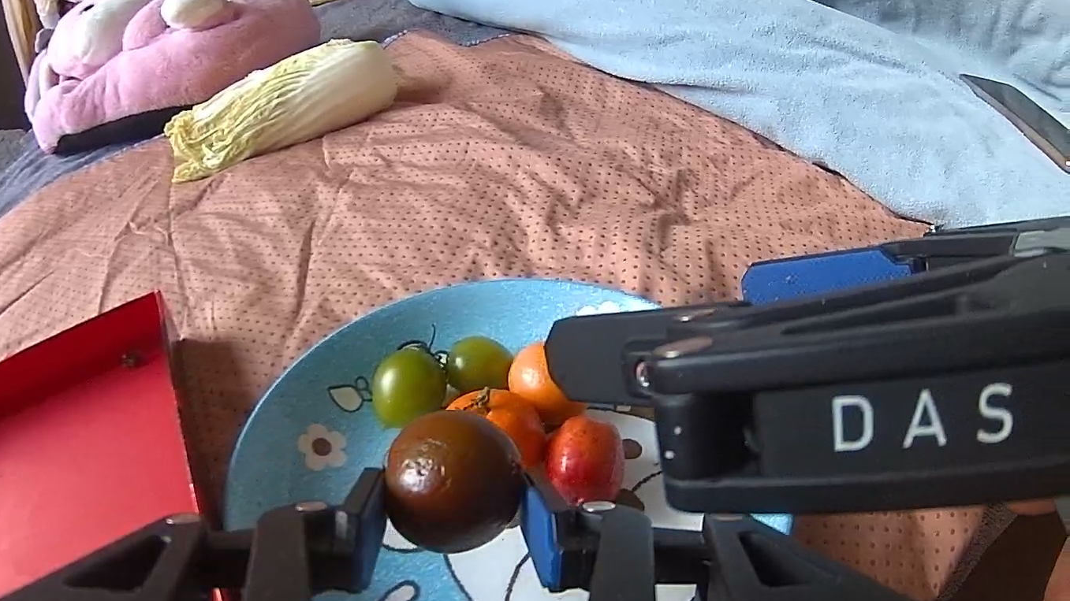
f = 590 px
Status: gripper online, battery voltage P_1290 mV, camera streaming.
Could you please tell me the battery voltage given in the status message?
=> The battery voltage is P_1290 mV.
I'm wondering whether the dark brown tomato at column 452, row 480 is less wide than 2 centimeters. True or false?
=> false
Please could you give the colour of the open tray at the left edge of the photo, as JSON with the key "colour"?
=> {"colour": "red"}
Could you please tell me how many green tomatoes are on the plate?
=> There are two green tomatoes on the plate.
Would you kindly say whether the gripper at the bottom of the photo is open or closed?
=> Closed around a tomato
